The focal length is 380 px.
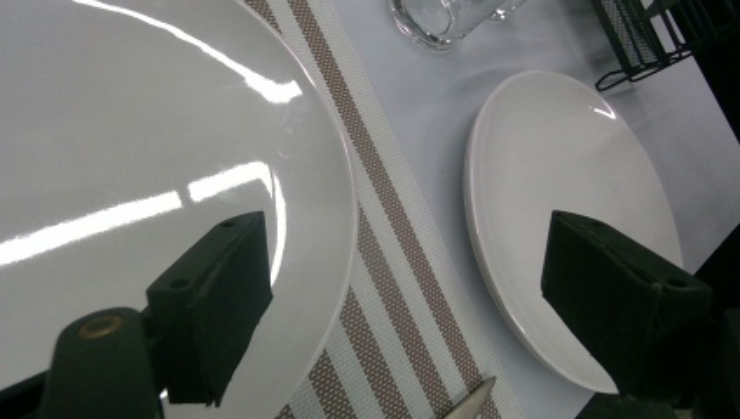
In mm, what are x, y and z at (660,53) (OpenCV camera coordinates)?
(267, -144, 345)

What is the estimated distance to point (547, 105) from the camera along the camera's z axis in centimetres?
26.2

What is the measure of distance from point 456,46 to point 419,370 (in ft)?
0.672

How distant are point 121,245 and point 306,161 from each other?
3.04 inches

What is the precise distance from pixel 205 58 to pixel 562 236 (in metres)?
0.156

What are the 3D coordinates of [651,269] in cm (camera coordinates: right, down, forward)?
(5.1, 1.1, 6.9)

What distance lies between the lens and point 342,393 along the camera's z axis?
0.526 ft

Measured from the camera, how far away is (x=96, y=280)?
12.8 cm

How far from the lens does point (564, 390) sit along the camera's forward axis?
0.729 feet

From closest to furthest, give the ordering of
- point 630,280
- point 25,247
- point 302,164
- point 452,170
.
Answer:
point 630,280 < point 25,247 < point 302,164 < point 452,170

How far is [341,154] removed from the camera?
16.8cm

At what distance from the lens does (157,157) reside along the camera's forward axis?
0.147m

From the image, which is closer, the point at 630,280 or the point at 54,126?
the point at 630,280

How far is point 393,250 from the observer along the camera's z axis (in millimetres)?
190

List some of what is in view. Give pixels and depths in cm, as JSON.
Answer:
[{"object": "placemat", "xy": [393, 243], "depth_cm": 19.1}]

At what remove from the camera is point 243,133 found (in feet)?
0.540
